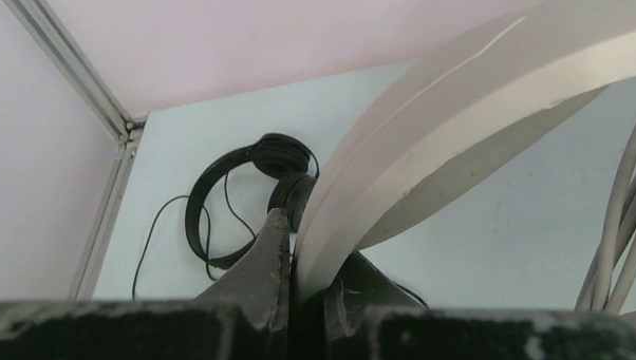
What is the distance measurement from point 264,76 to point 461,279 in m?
0.42

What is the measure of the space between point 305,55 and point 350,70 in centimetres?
7.2

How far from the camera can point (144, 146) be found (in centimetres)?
68.9

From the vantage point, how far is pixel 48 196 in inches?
23.23

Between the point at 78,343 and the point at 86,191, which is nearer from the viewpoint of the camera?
the point at 78,343

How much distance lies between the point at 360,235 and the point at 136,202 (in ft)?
1.93

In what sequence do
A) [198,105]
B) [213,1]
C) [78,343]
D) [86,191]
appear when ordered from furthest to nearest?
[198,105] → [86,191] → [213,1] → [78,343]

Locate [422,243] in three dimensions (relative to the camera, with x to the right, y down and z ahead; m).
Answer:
(0.110, 0.067, 0.484)

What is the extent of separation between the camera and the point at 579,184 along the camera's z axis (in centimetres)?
48.6

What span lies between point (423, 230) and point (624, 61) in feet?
1.43

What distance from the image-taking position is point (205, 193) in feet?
1.89

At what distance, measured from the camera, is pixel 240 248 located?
495 mm

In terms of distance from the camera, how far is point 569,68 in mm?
69

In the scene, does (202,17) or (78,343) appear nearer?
(78,343)

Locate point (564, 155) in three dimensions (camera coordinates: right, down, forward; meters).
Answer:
(0.280, -0.028, 0.513)

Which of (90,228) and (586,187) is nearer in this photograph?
(586,187)

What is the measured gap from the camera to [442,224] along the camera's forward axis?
0.49 m

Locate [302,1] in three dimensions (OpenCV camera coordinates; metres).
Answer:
(-0.021, -0.242, 0.609)

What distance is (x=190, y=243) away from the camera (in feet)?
1.72

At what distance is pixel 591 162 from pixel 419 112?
0.51m

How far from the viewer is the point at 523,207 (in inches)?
19.06

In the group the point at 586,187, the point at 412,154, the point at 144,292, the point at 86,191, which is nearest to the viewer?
the point at 412,154

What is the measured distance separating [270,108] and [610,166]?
440 millimetres
